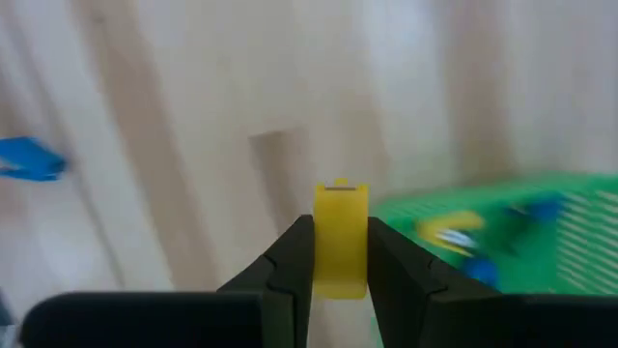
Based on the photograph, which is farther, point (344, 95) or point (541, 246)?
point (541, 246)

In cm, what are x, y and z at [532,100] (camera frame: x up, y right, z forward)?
(4.8, 14.2, 19.7)

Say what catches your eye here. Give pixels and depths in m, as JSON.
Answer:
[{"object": "green basket", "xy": [541, 241], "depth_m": 0.219}, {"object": "small yellow stapler", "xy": [340, 237], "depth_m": 0.095}]

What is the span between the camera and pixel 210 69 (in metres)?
0.198

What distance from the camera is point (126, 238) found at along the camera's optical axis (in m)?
0.229

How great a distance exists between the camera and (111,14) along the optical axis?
0.192 m

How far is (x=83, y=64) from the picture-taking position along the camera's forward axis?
20.0cm

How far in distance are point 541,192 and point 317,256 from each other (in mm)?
138

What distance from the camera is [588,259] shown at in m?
0.199

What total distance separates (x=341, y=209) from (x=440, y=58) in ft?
0.481

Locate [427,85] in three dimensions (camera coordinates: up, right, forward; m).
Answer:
(0.057, 0.075, 0.197)

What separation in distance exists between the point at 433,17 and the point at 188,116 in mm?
165

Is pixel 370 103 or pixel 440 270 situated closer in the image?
pixel 440 270

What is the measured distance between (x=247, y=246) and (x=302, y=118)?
0.329 feet

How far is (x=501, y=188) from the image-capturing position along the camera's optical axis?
0.204 m

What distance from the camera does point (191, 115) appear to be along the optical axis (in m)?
0.206

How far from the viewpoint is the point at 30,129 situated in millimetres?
213
